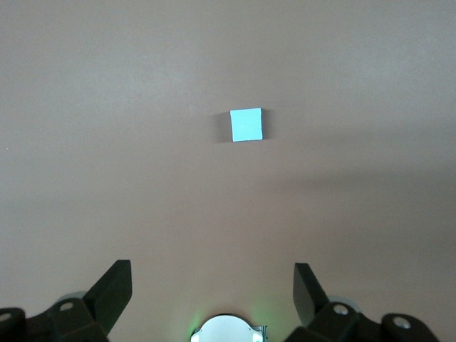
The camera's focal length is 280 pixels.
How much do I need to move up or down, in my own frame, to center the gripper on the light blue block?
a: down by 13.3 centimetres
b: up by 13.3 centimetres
b: up by 13.3 centimetres
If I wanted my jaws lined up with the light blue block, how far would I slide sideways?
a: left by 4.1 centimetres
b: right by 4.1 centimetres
b: right by 4.1 centimetres
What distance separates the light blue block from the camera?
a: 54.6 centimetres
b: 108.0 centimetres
a: 54.6 centimetres
